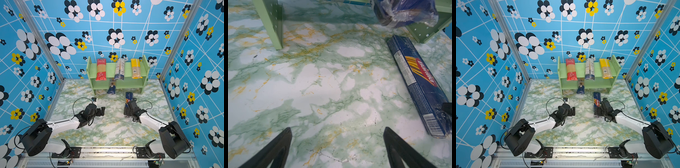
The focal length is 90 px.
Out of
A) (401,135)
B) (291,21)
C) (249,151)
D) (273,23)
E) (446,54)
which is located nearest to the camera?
(249,151)

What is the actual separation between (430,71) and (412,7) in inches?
8.57

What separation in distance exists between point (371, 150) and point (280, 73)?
0.225 m

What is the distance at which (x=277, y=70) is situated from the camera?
7.65 inches

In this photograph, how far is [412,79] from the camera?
24.5 centimetres

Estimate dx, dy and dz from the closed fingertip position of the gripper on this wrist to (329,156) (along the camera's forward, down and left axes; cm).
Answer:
(6.4, 6.5, 1.4)

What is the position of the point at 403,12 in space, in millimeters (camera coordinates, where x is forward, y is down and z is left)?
(112, -81, -77)

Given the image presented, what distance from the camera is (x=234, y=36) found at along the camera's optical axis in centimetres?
19.9

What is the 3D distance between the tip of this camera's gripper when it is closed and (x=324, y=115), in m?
0.091

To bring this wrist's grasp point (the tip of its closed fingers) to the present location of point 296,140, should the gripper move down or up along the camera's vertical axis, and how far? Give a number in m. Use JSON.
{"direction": "down", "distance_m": 0.042}

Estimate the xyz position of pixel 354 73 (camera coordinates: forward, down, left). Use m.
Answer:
(0.241, -0.027, -0.038)

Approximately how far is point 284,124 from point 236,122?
7.1 centimetres

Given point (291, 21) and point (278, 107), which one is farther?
point (291, 21)

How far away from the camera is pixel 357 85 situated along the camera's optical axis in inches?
8.96

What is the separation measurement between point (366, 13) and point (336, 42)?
22.6 centimetres

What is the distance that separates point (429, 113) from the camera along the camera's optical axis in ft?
0.707

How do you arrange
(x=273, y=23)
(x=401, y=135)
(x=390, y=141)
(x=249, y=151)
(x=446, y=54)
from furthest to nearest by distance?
(x=446, y=54) → (x=401, y=135) → (x=273, y=23) → (x=249, y=151) → (x=390, y=141)

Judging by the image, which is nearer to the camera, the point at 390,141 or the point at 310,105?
the point at 390,141

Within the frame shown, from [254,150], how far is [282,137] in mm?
107

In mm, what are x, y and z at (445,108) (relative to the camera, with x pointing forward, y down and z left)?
(190, 44, -202)

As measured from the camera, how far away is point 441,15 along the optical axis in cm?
30.2

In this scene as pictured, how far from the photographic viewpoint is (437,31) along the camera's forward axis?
31.9 cm

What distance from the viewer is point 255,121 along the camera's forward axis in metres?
0.153

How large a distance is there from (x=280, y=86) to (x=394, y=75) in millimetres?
286

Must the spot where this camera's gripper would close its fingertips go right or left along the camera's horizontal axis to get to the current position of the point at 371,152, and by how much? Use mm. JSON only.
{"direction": "right", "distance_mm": 60}

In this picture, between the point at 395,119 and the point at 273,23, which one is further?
the point at 395,119

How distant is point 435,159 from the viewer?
0.667 ft
